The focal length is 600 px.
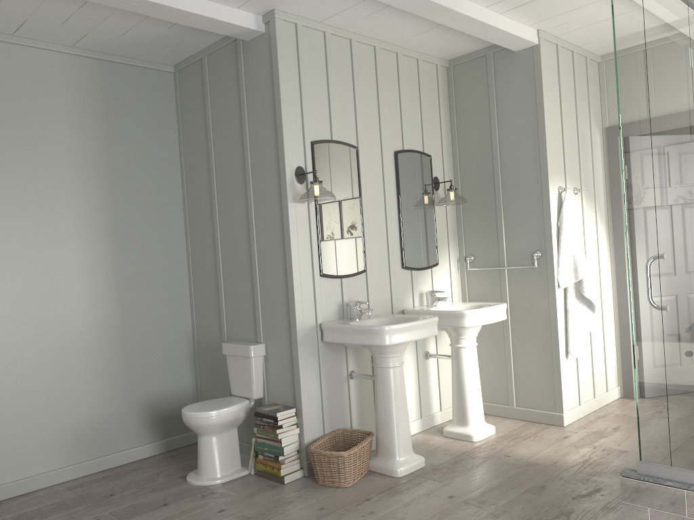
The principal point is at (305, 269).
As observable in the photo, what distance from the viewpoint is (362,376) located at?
12.4ft

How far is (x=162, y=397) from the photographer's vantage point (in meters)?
4.25

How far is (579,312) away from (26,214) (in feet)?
12.4

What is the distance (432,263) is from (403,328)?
4.06 ft

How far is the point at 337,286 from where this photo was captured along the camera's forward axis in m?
3.81

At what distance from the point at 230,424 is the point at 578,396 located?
8.43ft

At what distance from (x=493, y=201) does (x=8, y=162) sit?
3.34m

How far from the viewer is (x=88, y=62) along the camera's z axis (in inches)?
157

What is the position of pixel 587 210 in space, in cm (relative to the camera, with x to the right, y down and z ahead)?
(217, -46, 461)

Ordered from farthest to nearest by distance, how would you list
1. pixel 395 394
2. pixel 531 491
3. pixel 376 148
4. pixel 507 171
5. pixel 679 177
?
pixel 507 171 > pixel 376 148 > pixel 395 394 > pixel 531 491 > pixel 679 177

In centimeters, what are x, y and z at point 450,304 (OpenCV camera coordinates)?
(108, 26, 444)

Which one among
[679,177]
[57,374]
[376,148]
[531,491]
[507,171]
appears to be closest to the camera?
[679,177]

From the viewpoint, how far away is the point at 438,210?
180 inches

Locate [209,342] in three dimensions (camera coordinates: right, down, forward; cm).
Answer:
(-68, 53, 428)

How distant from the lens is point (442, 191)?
462 cm

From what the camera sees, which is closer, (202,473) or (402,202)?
(202,473)

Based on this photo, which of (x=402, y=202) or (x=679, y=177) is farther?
(x=402, y=202)

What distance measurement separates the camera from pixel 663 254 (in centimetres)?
202

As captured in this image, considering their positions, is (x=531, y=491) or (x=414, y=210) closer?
(x=531, y=491)

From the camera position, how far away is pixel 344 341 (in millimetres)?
3498

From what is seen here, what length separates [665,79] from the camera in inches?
78.1

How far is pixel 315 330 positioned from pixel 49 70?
7.72 feet

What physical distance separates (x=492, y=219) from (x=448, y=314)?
103 cm
